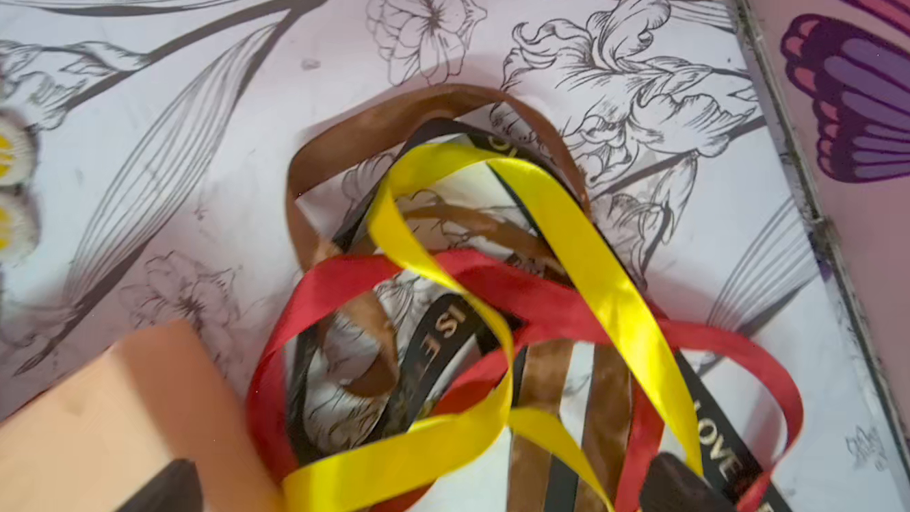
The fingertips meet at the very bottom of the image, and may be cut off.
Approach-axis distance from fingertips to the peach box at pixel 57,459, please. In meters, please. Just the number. 0.045
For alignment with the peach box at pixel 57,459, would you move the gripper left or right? left
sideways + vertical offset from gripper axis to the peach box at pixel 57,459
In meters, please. 0.126 to the left, 0.052 down
